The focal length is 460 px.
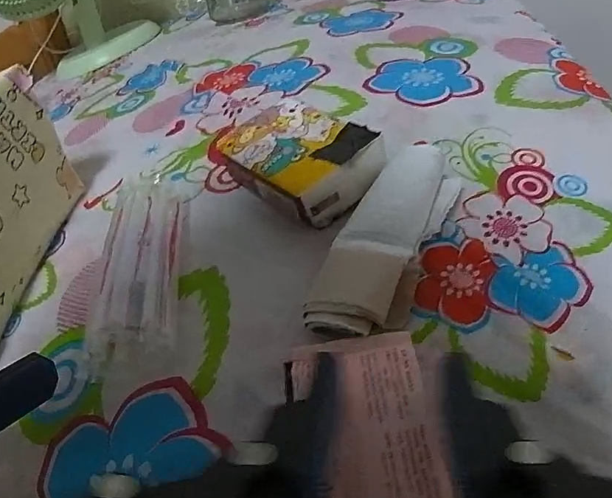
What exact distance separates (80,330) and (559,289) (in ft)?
0.659

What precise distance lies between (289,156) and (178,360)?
98 mm

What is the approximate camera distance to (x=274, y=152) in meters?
0.205

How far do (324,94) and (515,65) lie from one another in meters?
0.141

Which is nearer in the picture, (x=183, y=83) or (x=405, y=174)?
(x=405, y=174)

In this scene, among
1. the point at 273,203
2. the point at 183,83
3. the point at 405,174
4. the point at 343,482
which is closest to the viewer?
the point at 343,482

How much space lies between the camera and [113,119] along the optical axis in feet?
1.202

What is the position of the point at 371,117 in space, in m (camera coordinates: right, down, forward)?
(0.037, -0.078, 0.261)

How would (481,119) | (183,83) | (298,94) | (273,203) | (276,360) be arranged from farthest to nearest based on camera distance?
1. (183,83)
2. (298,94)
3. (481,119)
4. (273,203)
5. (276,360)

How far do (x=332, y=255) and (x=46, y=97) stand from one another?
561mm

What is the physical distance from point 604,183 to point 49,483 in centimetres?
27.1

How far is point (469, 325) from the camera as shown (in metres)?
0.146

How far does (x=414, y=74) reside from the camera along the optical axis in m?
0.299

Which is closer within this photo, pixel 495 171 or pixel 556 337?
pixel 556 337

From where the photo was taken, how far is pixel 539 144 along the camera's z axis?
211 millimetres

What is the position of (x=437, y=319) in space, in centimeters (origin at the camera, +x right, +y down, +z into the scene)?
(4.5, 2.5, 15.1)

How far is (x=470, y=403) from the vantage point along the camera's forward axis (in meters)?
0.092

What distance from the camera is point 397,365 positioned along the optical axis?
131mm

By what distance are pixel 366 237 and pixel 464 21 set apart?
326mm

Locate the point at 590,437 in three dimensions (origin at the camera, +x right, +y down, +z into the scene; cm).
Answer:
(8.1, 5.6, 10.5)

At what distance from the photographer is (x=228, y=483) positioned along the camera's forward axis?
0.255 ft

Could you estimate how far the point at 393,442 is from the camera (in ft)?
0.379

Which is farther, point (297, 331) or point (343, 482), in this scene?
point (297, 331)
